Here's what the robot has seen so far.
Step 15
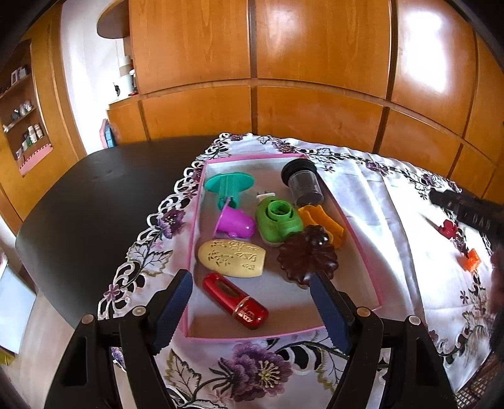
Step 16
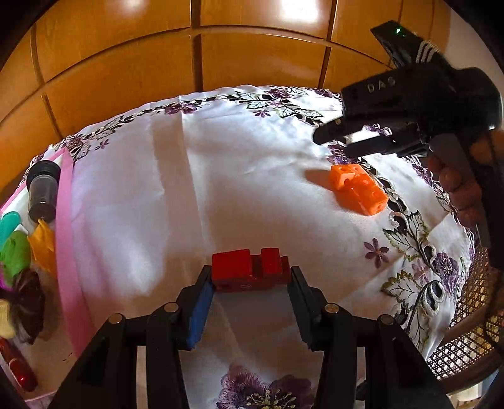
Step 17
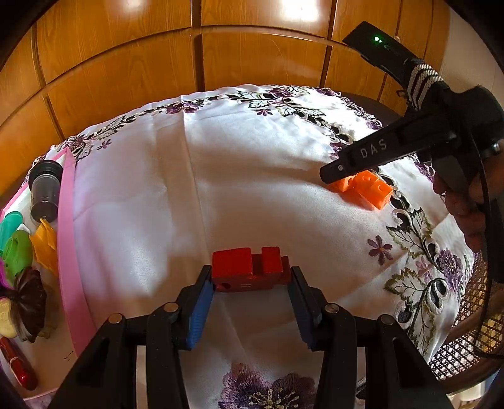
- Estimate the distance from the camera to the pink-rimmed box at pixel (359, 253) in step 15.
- Roughly 18.8 centimeters from the viewpoint.
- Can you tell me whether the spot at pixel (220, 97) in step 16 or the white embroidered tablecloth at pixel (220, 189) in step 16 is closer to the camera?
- The white embroidered tablecloth at pixel (220, 189) in step 16 is closer to the camera.
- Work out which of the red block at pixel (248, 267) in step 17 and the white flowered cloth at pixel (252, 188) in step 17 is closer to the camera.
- The red block, I think.
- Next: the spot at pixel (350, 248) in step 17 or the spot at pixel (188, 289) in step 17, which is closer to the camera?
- The spot at pixel (188, 289) in step 17 sits closer.
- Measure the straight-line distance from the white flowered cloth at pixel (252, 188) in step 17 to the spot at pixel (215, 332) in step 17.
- 12.3 centimeters
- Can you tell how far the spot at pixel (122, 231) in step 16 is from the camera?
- About 13.6 centimeters.
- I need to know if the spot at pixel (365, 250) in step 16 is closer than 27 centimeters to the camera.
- yes
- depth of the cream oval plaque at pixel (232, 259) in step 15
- Roughly 19.1 centimeters from the viewpoint.
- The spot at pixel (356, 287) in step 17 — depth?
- Somewhere near 12.0 centimeters.
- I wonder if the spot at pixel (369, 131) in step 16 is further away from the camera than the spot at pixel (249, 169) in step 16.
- yes
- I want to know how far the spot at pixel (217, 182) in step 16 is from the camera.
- Depth: 17.8 centimeters.
